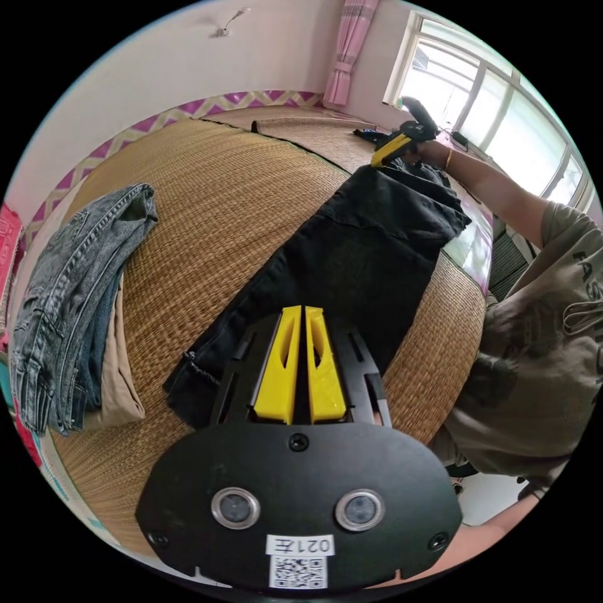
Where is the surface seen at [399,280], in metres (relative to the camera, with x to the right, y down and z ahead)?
(0.142, -0.039, 0.239)

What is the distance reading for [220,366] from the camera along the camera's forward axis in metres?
0.17

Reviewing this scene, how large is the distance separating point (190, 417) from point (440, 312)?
1.193 feet

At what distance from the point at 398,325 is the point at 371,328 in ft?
0.14

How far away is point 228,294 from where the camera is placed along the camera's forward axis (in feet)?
0.68

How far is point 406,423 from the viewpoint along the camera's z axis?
0.16 meters

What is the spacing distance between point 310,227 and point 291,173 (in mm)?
198

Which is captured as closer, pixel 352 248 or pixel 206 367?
pixel 206 367

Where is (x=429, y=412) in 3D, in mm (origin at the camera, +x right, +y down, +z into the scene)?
(160, 134, 167)

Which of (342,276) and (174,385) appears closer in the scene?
(174,385)

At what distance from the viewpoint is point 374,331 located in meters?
0.20

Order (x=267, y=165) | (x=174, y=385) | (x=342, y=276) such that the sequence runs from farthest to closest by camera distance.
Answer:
(x=267, y=165)
(x=342, y=276)
(x=174, y=385)

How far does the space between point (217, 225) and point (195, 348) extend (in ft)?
0.64

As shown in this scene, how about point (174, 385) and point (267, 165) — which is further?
point (267, 165)

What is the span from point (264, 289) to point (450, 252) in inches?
14.95

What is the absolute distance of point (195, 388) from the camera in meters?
0.16

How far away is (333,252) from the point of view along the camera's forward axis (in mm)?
244

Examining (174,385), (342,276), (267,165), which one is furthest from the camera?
(267,165)

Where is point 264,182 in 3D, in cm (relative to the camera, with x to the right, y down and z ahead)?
(-8.1, -25.6, 30.8)

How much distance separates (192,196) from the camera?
275mm

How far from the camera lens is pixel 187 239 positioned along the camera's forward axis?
231 mm

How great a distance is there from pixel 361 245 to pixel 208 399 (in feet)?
0.94

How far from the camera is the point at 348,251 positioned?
0.25m
